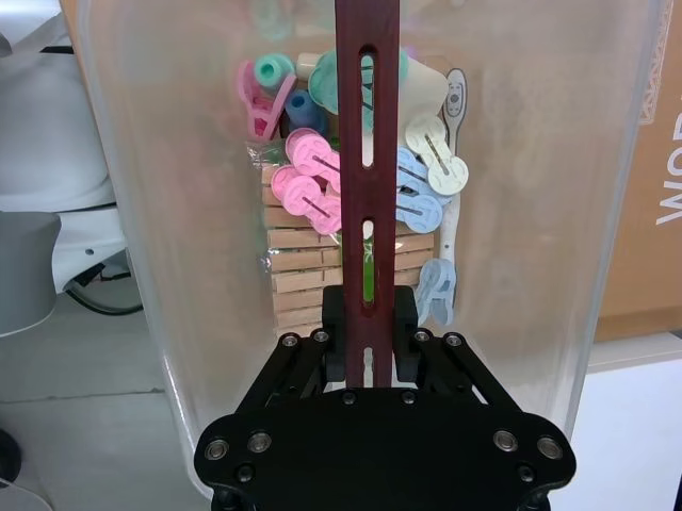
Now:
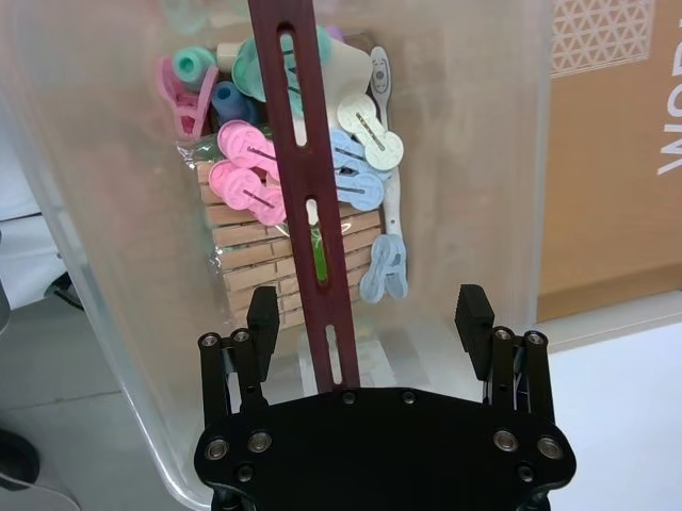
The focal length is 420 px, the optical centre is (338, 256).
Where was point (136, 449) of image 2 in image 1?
[122, 456]
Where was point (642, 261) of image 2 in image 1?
[639, 300]
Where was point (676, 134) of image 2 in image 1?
[673, 190]
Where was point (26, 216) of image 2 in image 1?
[74, 210]
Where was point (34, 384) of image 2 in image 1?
[29, 380]
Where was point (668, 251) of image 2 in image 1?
[663, 294]
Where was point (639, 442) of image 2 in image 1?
[629, 473]
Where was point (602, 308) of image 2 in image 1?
[601, 341]
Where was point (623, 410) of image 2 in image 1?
[616, 439]
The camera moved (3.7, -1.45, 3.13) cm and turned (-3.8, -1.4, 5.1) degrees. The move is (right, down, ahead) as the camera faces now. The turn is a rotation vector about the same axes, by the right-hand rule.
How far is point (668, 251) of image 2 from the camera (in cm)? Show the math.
In image 1: (663, 294)
Lens distortion: small
Corrected for the turn = (663, 294) rotated by (3.8, 1.4, -5.1) degrees = (680, 237)
Shift in y = 237 − 251 = -14 px
Pixels from centre = 237 − 256 = -19 px
Depth = (focal length × move down − pixels from centre × move ahead) / shift = (420 × (-1.45) − (-19) × 3.13) / (-14) = (-609 − (-59.47)) / (-14) = -549.53 / (-14) = 39.3 cm
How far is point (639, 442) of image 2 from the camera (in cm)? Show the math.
In image 1: (629, 473)
Lens distortion: small
Corrected for the turn = (629, 473) rotated by (3.8, 1.4, -5.1) degrees = (652, 416)
Shift in y = 416 − 442 = -26 px
Pixels from centre = 416 − 256 = 160 px
Depth = (focal length × move down − pixels from centre × move ahead) / shift = (420 × (-1.45) − 160 × 3.13) / (-26) = (-609 − 500.8) / (-26) = -1109.8 / (-26) = 42.7 cm
